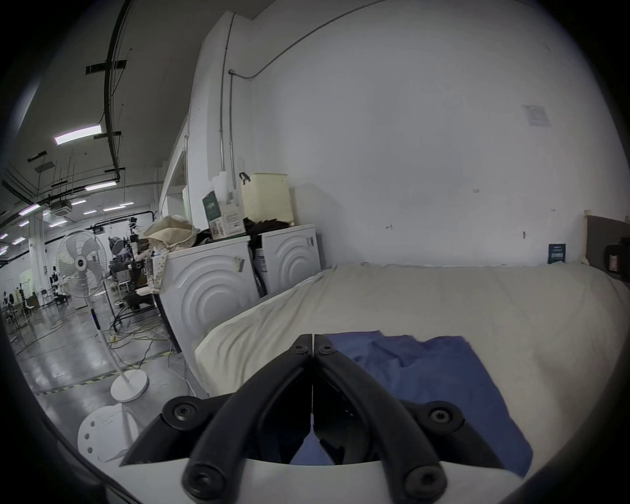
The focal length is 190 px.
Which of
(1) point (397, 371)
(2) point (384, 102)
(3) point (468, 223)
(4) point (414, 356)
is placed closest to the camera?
(1) point (397, 371)

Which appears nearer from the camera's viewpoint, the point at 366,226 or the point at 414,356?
the point at 414,356

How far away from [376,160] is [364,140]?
19.6 centimetres

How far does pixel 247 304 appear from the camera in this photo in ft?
3.42

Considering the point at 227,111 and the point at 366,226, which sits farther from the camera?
the point at 227,111

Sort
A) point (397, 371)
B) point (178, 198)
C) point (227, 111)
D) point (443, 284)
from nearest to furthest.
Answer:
point (397, 371)
point (443, 284)
point (227, 111)
point (178, 198)

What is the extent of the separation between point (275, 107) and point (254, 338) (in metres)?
2.30

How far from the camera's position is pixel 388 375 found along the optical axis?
0.34 metres

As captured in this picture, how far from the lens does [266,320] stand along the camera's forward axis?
70.4 centimetres

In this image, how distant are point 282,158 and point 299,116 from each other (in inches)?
19.13

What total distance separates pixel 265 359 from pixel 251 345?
9.7cm

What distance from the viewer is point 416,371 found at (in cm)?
32.1

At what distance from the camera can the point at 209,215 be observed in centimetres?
104.2

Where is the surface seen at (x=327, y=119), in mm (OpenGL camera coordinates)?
(107, 1176, -1371)

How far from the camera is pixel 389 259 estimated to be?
4.366 feet

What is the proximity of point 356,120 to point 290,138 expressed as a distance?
2.464ft

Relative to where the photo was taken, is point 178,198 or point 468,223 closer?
point 468,223

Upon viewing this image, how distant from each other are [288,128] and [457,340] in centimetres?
212.7

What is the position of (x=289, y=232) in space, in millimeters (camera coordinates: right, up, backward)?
(-187, 148, -1334)

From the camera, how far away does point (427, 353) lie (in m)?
0.37

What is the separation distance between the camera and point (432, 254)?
1116 mm

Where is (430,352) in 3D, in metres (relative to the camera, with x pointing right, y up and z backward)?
(0.288, -0.250, -0.370)

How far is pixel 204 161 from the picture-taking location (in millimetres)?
1648
